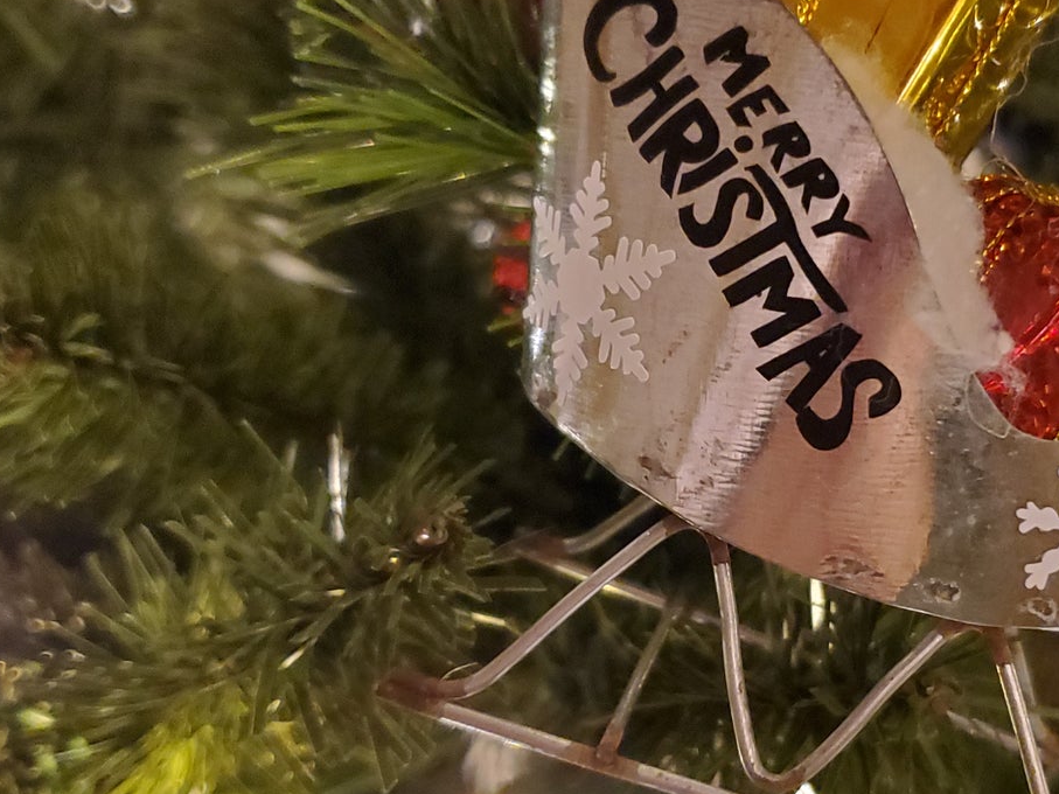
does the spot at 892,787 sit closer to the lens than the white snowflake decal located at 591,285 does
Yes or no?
No

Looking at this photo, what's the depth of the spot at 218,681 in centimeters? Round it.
Approx. 19 centimeters

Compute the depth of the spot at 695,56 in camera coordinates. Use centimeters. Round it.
Approx. 16 centimeters

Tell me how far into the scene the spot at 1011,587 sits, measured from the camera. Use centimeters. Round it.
Approx. 17 centimeters

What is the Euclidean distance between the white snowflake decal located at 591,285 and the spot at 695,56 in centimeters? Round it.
Approx. 3 centimeters

